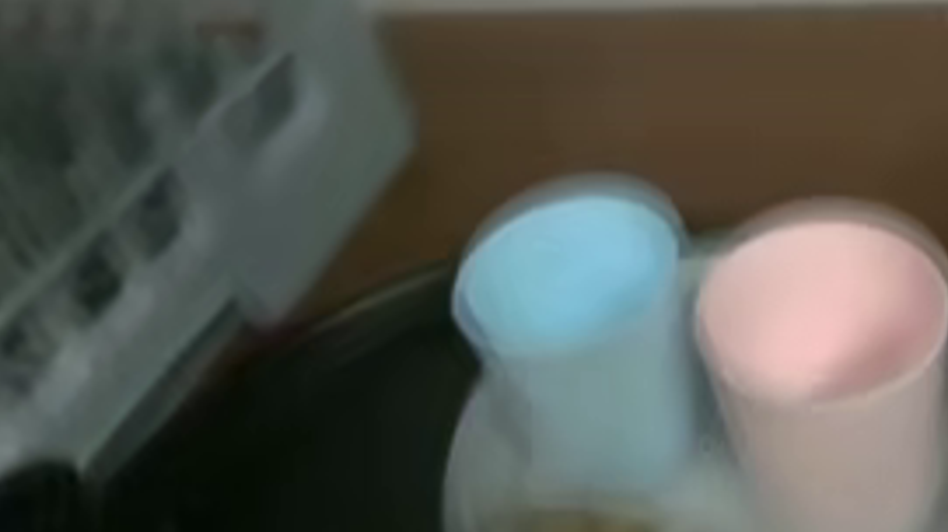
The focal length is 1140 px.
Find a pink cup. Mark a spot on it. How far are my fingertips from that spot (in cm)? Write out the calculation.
Where the fingertips would meet: at (631, 519), depth ≈ 9.5 cm
Pink cup: at (827, 299), depth ≈ 36.8 cm
Ahead = object depth - fingertip depth = 36.8 - 9.5 = 27.3 cm
Right of the fingertips ≈ 6.3 cm
Down from the fingertips ≈ 2.9 cm
Straight-line distance = √(ahead² + right² + down²) = √(27.3² + 6.3² + 2.9²) = 28.2 cm
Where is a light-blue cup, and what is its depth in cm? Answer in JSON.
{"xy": [568, 278], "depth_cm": 39.9}
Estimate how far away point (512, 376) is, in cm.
36.8
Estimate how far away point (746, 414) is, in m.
0.33
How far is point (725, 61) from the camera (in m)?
0.64
